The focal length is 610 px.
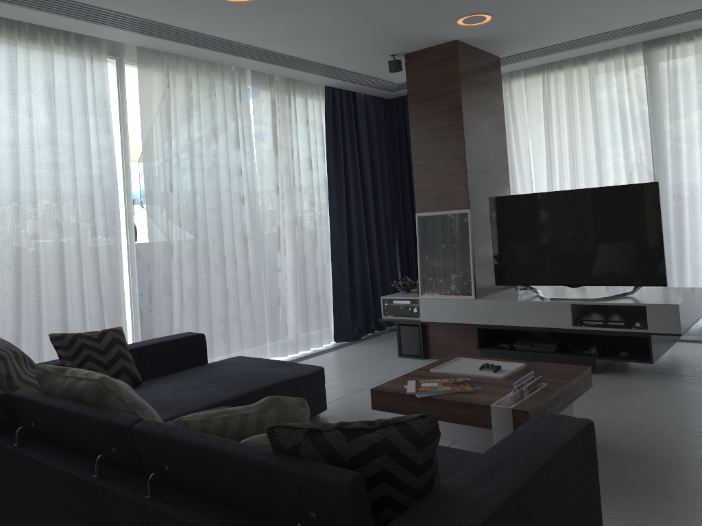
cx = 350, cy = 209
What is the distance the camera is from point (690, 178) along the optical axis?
5.08 metres

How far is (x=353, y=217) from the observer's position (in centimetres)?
624

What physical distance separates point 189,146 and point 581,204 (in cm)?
298

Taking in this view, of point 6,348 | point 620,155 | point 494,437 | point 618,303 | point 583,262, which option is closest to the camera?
point 494,437

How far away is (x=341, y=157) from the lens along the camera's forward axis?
6.14 meters

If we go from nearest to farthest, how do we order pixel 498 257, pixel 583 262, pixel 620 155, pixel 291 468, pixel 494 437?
pixel 291 468 → pixel 494 437 → pixel 583 262 → pixel 498 257 → pixel 620 155

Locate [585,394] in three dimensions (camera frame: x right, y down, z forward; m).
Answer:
(1.44, 1.14, 3.73)

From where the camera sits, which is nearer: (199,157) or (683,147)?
(199,157)

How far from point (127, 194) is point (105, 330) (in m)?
1.29

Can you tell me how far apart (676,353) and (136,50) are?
4.73 m

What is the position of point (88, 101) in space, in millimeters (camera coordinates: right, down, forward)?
(-1826, -746, 4205)

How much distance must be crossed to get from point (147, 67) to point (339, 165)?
2.23m

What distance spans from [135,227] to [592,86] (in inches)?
164

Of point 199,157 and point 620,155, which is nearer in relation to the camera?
point 199,157

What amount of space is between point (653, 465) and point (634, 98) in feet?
12.0

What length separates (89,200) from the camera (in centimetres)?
411

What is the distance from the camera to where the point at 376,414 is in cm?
362

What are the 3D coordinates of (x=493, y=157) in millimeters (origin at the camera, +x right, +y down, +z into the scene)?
(1217, -442, 5156)

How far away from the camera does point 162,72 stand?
458 centimetres

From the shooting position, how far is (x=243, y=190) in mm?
5089

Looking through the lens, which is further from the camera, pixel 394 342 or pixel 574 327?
pixel 394 342

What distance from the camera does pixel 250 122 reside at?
5270 millimetres

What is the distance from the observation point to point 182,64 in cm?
476
